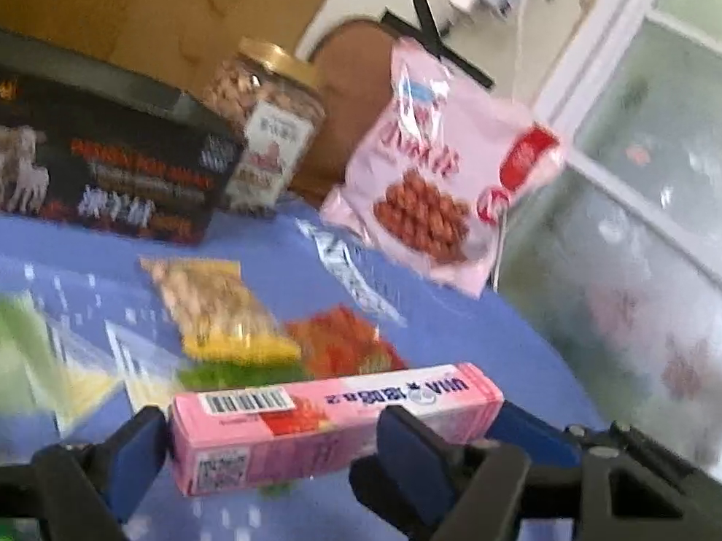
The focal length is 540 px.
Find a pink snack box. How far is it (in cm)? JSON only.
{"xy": [335, 421], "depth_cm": 15.2}
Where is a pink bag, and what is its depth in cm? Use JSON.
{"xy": [444, 184], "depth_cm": 57.7}
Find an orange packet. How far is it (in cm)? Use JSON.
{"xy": [342, 345], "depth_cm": 34.5}
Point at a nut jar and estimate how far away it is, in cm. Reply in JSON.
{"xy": [269, 133], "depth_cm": 47.1}
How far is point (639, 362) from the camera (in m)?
0.613
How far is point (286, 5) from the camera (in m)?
0.503
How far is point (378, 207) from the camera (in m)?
0.612
